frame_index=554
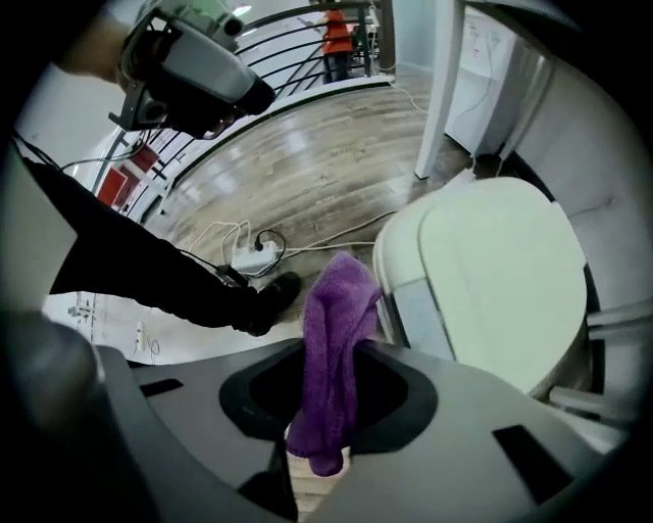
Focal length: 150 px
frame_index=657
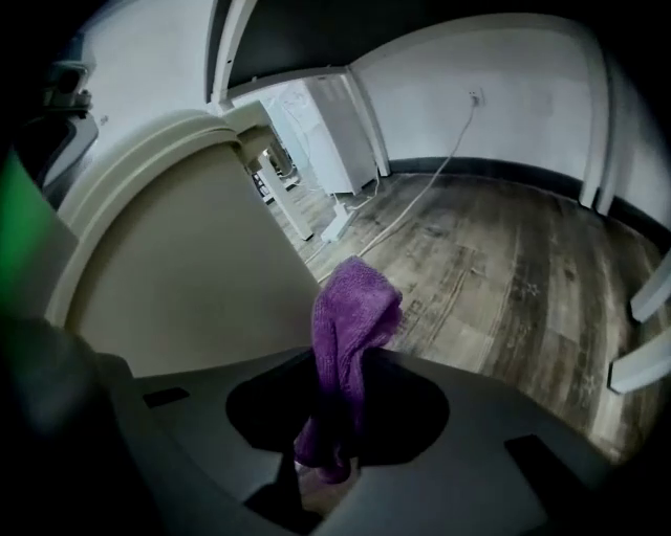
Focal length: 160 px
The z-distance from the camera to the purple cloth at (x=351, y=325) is 9.1 cm.
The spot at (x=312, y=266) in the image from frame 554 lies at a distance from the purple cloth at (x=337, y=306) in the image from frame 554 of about 46.9 cm.
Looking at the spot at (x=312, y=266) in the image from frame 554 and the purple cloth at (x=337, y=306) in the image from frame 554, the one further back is the spot at (x=312, y=266) in the image from frame 554.
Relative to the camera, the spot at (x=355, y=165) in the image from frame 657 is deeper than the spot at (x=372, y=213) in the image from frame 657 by 15.9 cm.
